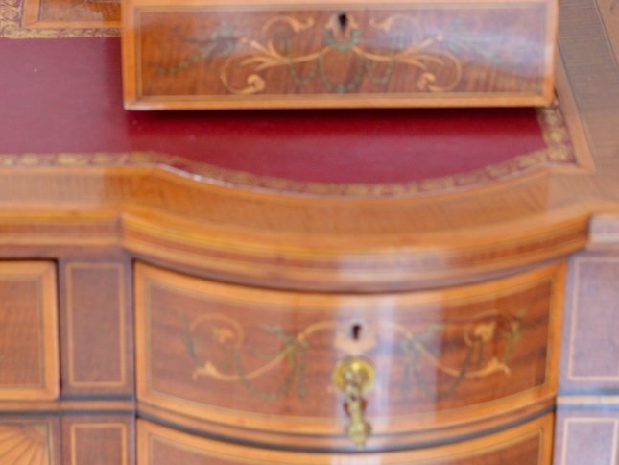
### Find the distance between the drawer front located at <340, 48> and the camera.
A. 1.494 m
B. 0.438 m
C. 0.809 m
A

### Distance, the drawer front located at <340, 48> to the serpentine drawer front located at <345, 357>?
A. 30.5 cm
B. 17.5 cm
B

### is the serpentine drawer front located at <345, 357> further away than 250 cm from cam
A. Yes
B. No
B

